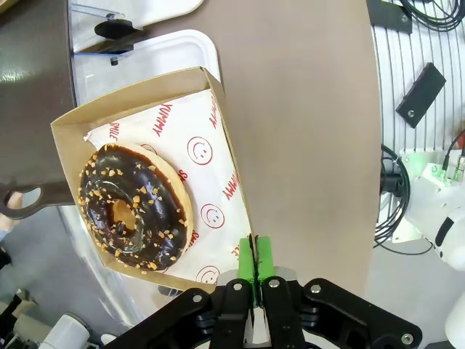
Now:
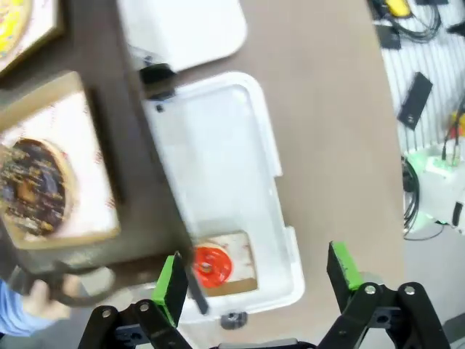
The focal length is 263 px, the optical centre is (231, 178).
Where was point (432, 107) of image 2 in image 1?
[442, 107]
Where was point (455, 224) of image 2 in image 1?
[438, 244]
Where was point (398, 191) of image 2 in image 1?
[372, 190]
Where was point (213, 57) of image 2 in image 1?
[171, 13]
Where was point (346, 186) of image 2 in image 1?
[306, 170]
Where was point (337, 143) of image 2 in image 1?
[300, 119]
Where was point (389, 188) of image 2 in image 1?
[360, 184]
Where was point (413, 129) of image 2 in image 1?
[413, 126]
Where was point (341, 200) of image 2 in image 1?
[299, 185]
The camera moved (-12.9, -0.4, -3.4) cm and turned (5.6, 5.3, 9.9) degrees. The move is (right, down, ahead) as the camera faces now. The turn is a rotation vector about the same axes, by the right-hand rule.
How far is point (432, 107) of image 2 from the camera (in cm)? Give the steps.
Match in image 1: (442, 107)
Lens distortion: too large to triangulate
Estimated depth ~ 54.2 cm
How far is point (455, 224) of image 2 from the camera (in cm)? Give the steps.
Match in image 1: (438, 244)
Lens distortion: too large to triangulate
Estimated depth ~ 42.7 cm
